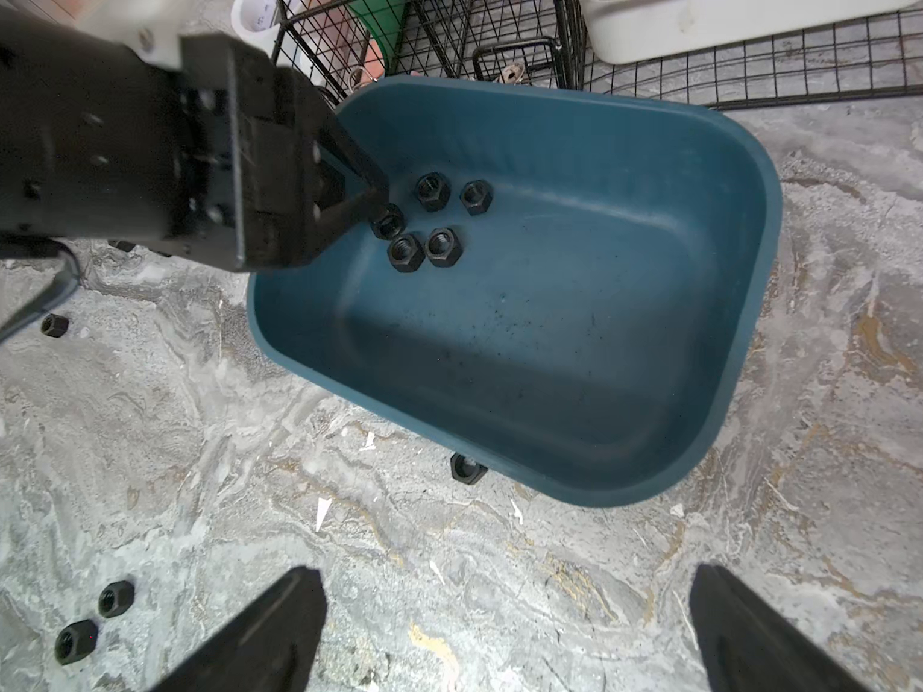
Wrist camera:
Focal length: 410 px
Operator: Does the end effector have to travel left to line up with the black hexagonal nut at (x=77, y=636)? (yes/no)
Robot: Yes
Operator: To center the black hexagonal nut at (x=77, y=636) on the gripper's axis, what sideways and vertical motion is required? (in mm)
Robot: The alignment correction needed for the black hexagonal nut at (x=77, y=636) in the gripper's own frame is 292 mm to the left and 190 mm down.
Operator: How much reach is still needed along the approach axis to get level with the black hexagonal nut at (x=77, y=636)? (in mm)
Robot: The black hexagonal nut at (x=77, y=636) is 99 mm ahead.
